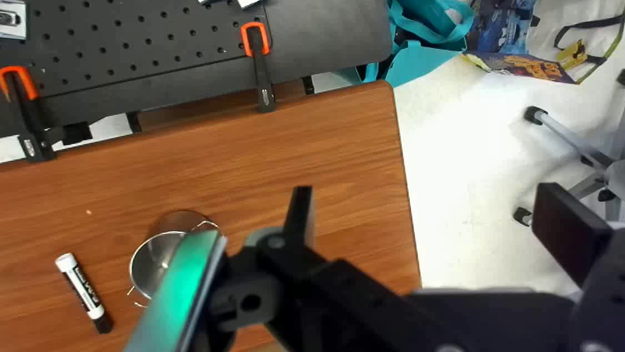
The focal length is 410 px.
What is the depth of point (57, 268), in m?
0.509
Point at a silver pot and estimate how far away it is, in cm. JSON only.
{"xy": [149, 266], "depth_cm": 49.8}
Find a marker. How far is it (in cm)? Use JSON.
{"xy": [83, 288], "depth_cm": 50.7}
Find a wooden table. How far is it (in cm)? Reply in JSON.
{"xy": [194, 174], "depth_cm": 51.3}
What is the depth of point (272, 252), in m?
0.110
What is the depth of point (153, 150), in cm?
49.4
